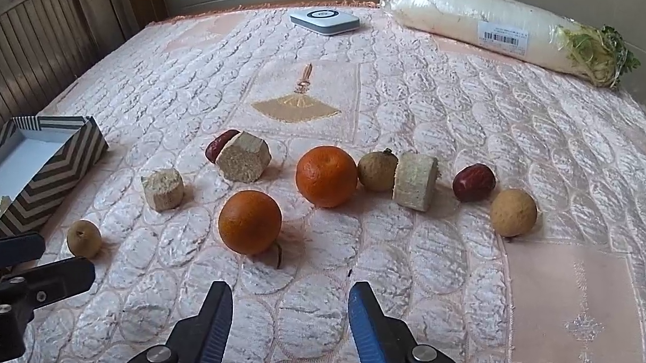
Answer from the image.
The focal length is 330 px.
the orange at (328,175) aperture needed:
0.033 metres
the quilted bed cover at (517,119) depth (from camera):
0.213 metres
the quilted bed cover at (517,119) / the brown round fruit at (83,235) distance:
0.330 metres
